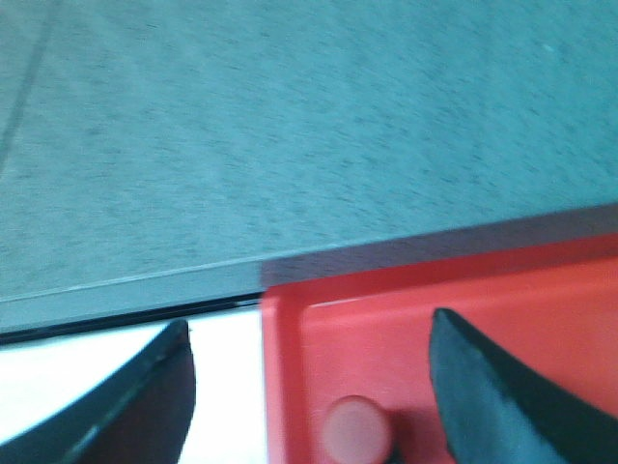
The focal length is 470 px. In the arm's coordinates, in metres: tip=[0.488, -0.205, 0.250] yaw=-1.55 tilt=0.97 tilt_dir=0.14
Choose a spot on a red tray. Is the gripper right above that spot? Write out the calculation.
Red tray: pixel (344, 335)
Going straight down, the gripper lands at: (372, 454)
Gap right in the picture ≈ -0.018 m
Gap up in the picture ≈ 0.089 m
Picture right, in the arm's axes = (cos(yaw), sin(yaw)) = (cos(-1.55), sin(-1.55)) = (0.021, -1.000)
Picture up, in the arm's axes = (-sin(yaw), cos(yaw)) = (1.000, 0.021)
Move = gap right × picture right + gap up × picture up = -0.018 × (0.021, -1.000) + 0.089 × (1.000, 0.021) = (0.089, 0.020) m
Goal = tip + move = (0.488, -0.205) + (0.089, 0.020) = (0.577, -0.185) m
Distance to move = √(0.089² + 0.020²) = 0.091 m
Lined up (within 0.02 m)? 0.091 ≥ 0.02, so no
